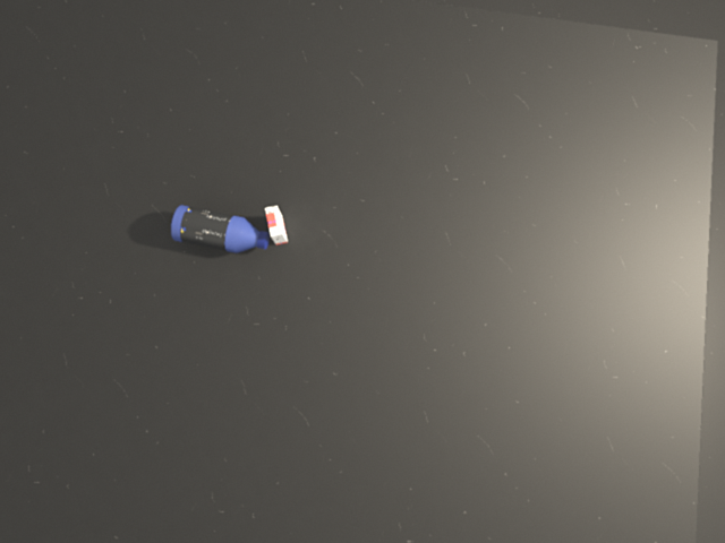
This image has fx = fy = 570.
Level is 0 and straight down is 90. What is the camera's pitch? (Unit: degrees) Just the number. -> 80
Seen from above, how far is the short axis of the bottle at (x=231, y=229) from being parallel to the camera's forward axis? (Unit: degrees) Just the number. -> 12
